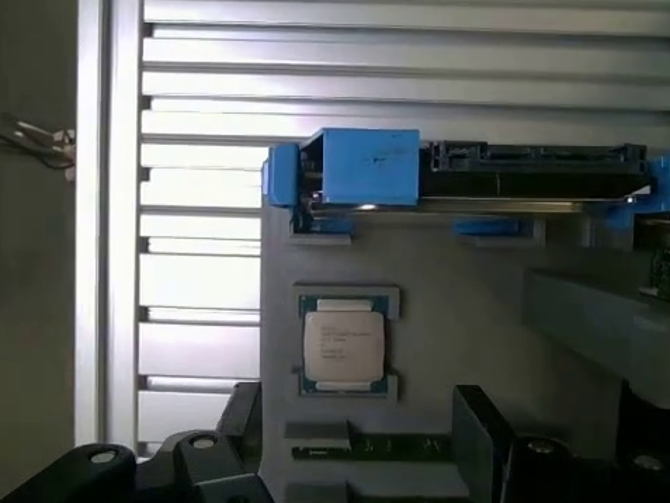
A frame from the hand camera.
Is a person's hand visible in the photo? No
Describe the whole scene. A square computer chip with a silver metal top rests in a grey fixture on a ribbed metal surface. Above it is a bright blue and black assembly, and below it a thin dark circuit board lies in the fixture. Parts of a black gripper show along the bottom edge.
Camera-to-surface at <89, 246> range? Roughly is fine. Don't use digits. thirty-one centimetres
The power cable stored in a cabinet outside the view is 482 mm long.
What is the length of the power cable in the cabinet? The power cable is 482 mm long.
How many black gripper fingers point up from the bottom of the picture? Two
